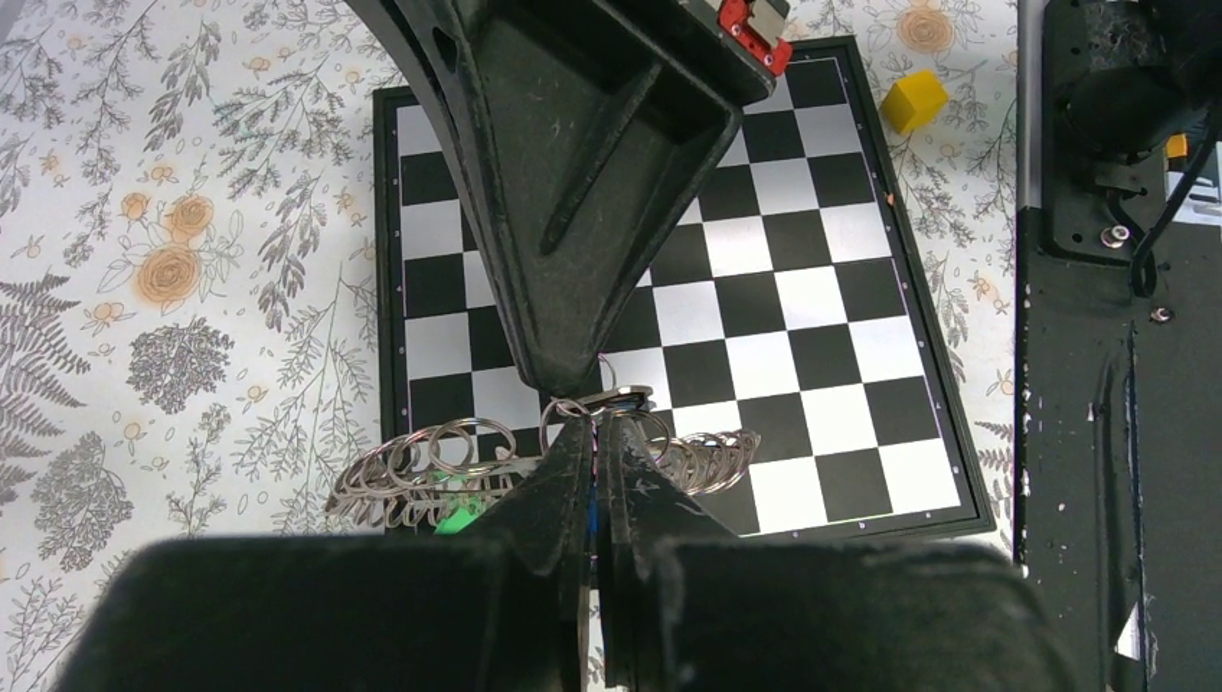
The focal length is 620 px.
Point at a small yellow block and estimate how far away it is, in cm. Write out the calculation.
Pixel: (914, 101)
Endpoints: (901, 78), (925, 124)
Size in the image = √((925 − 901)² + (124 − 78)²) = 52 px
True size ≈ 3.3 cm
Depth = focal length × true size ÷ size in the image = 620 × 3.3 ÷ 52 = 39.3 cm
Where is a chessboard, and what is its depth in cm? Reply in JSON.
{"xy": [778, 338], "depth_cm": 34.8}
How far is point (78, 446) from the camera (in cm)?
35.5
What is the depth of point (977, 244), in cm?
38.6
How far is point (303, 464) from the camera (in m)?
0.352
